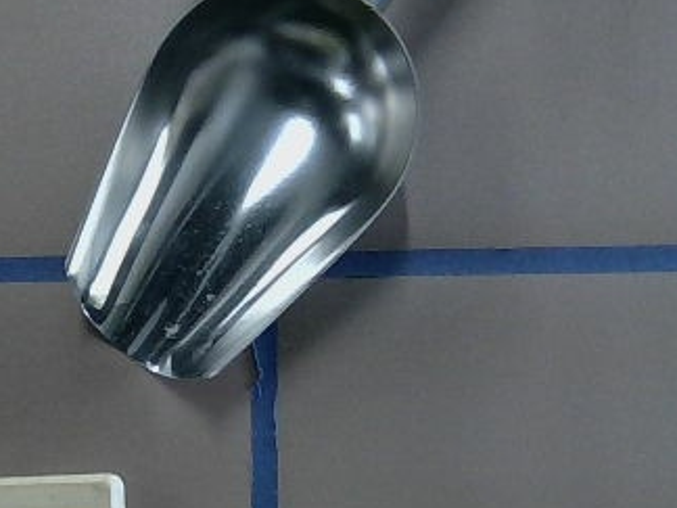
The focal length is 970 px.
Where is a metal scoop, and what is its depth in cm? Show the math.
Location: (266, 139)
Opposite edges: (153, 61), (398, 183)
Apparent size = √((398 - 153)² + (183 - 61)²) = 274 px
True size ≈ 9.6 cm
Distance = focal length · true size / apparent size = 970 · 9.6 / 274 = 34.0 cm
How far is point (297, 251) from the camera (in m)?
0.345
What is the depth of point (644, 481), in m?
0.358
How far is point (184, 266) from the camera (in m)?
0.357
